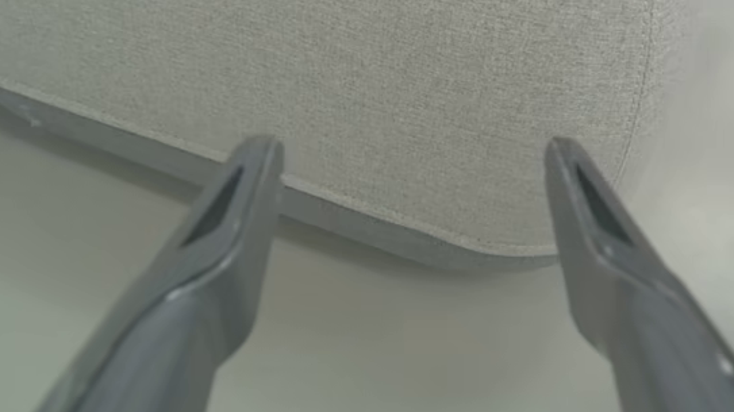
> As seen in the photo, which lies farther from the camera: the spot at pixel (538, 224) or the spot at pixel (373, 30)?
spot at pixel (538, 224)
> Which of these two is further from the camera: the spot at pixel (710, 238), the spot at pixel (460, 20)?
spot at pixel (710, 238)
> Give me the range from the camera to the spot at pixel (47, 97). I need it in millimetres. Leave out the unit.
500
